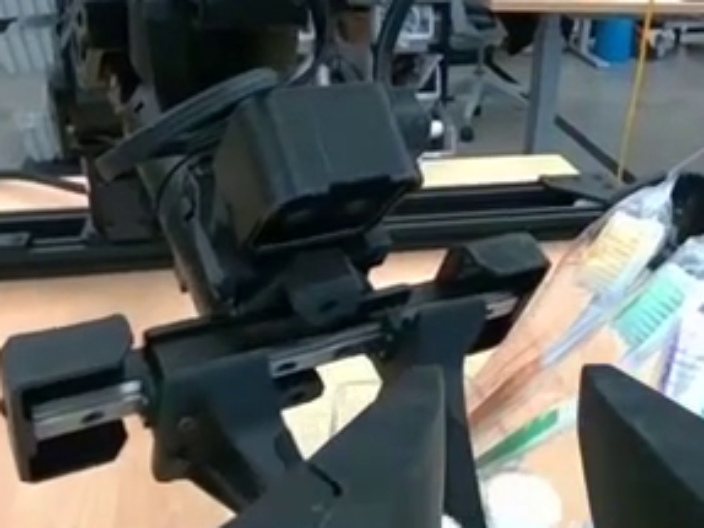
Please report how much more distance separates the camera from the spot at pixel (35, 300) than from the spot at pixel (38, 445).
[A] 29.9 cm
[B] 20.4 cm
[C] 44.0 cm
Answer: [A] 29.9 cm
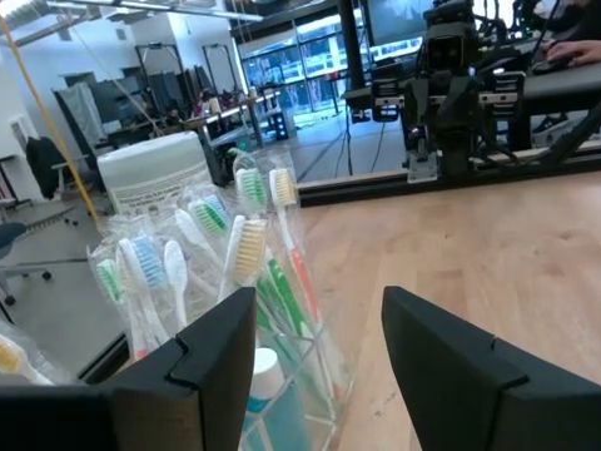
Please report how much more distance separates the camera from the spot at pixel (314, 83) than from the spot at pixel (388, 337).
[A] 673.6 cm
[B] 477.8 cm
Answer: [B] 477.8 cm
